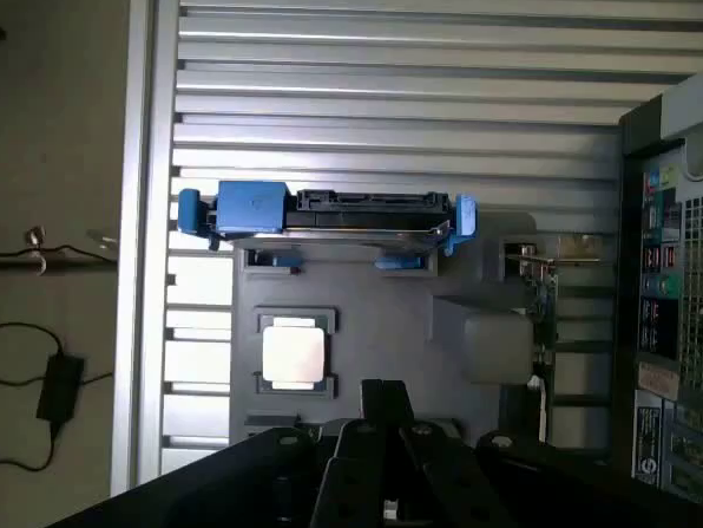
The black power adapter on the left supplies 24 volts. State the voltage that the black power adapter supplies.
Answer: The black power adapter supplies 24 volts.
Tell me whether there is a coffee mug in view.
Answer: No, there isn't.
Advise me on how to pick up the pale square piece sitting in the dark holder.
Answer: Grip it gently by its edges.
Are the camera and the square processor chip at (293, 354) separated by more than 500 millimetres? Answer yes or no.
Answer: No.
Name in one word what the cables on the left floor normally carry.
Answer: Electricity
